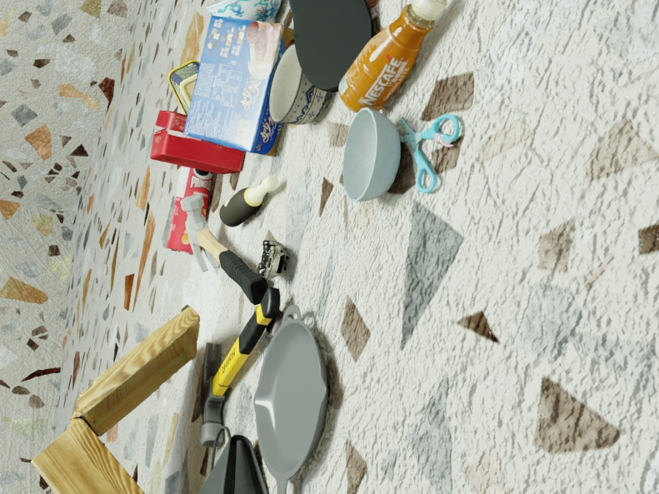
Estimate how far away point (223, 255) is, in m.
1.25
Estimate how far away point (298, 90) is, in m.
1.06
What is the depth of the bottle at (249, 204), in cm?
123.4
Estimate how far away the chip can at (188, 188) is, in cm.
153.8
